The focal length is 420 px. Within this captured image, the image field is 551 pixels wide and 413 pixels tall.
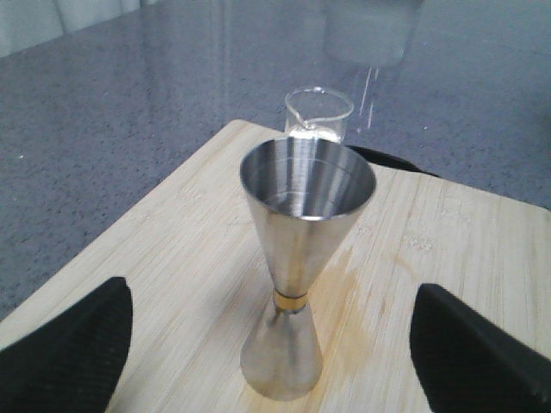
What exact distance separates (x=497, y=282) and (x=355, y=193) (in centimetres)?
16.3

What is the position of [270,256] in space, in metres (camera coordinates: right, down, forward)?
(-0.002, 0.025, 0.154)

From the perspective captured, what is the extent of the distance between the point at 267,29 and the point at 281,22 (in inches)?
1.81

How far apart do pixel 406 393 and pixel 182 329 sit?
0.12 metres

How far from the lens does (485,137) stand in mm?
450

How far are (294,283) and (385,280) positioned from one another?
0.12 metres

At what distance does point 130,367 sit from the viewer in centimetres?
20.5

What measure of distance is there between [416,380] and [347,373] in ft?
0.11

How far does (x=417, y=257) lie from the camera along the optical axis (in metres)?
0.28

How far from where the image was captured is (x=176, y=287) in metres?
0.24

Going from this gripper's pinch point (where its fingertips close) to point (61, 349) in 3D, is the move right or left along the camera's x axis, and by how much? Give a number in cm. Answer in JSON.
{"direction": "left", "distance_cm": 3.9}

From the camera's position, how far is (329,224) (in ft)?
0.43

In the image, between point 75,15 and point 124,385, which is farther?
point 75,15

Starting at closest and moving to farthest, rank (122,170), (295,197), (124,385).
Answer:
(295,197) → (124,385) → (122,170)

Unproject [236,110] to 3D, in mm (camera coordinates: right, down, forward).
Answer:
(-43, -85, 457)

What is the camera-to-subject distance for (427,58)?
24.60 inches

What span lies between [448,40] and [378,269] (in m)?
0.57

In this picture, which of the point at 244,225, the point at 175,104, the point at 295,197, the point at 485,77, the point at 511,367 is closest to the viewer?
the point at 511,367

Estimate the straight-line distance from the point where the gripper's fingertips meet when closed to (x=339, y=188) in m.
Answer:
0.06

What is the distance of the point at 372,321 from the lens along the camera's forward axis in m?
0.23

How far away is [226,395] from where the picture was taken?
0.648 ft

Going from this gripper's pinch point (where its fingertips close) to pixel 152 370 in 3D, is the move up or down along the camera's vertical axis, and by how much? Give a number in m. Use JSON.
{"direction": "down", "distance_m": 0.053}

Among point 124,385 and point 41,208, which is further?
point 41,208

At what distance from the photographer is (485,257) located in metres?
0.28

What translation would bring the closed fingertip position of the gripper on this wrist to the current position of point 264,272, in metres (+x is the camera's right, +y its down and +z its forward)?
(-0.006, 0.017, 0.140)

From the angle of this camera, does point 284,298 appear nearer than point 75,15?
Yes

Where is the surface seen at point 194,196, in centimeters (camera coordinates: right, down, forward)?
(-5.9, 0.5, 30.8)
